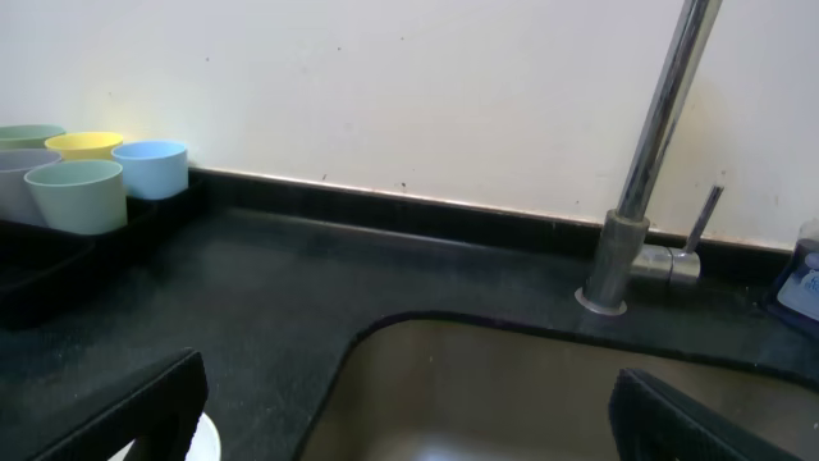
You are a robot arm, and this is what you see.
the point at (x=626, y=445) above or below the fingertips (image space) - below
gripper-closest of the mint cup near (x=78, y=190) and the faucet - the faucet
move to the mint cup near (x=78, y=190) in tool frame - 309 mm to the left / 69 mm down / 282 mm forward
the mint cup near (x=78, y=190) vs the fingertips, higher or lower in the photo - higher
